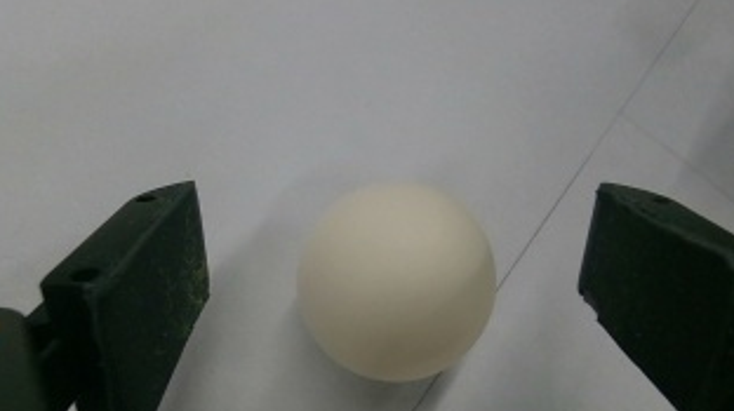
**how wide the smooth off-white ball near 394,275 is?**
3.7 centimetres.

